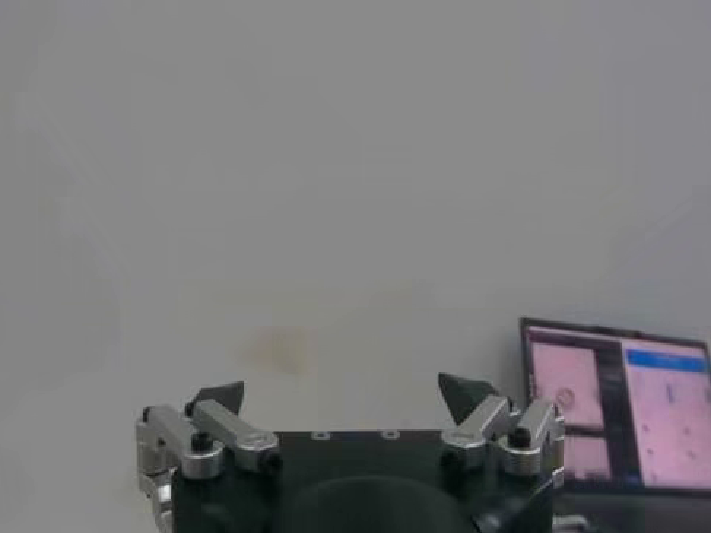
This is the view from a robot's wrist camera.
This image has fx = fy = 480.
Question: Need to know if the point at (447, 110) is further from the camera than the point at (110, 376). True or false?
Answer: true

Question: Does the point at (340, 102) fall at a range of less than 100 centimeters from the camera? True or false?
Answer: true

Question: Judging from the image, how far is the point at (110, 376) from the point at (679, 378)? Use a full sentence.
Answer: Taking depth into account, the point at (110, 376) and the point at (679, 378) are 88.6 centimeters apart.

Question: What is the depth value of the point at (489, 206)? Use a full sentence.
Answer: The camera is separated from the point at (489, 206) by 82.1 centimeters.

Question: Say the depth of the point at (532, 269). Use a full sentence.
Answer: The camera sees the point at (532, 269) at a depth of 82.7 centimeters.

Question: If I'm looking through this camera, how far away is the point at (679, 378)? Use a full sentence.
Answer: Judging by eye, the point at (679, 378) is 82.1 centimeters from the camera.

